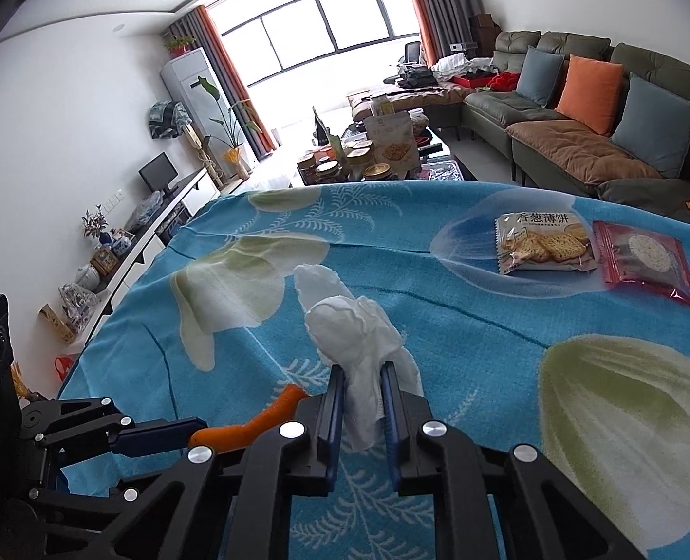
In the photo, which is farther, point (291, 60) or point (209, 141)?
point (291, 60)

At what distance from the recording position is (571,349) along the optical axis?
0.359 ft

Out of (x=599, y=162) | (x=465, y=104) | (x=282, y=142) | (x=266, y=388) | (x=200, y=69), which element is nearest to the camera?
(x=266, y=388)

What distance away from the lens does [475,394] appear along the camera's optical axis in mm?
115

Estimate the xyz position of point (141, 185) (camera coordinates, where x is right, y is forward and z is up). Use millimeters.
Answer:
(-1844, 2156, 883)

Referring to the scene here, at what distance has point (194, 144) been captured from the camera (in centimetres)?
266.9

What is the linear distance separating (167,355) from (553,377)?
0.26 m

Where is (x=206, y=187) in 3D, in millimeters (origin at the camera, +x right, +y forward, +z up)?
(-1356, 2607, 922)

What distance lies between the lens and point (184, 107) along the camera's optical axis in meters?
2.52

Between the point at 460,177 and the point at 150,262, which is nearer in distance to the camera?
the point at 460,177

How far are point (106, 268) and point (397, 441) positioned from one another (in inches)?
86.33

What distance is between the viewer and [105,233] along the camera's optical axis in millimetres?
1666

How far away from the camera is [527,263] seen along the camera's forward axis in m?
0.15

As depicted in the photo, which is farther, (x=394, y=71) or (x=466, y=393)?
(x=394, y=71)

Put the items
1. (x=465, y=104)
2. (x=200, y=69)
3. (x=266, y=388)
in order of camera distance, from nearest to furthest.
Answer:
1. (x=266, y=388)
2. (x=465, y=104)
3. (x=200, y=69)

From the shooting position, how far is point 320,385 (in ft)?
0.47

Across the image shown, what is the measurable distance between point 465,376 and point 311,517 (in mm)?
95

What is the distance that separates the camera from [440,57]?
8.314 feet

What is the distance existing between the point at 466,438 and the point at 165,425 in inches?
5.67

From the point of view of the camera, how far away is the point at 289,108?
412.3 cm

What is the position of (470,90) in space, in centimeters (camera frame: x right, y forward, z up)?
(88.7, 172.5, 140.4)

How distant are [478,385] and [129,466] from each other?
0.23 meters

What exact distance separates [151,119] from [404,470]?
11.200 feet
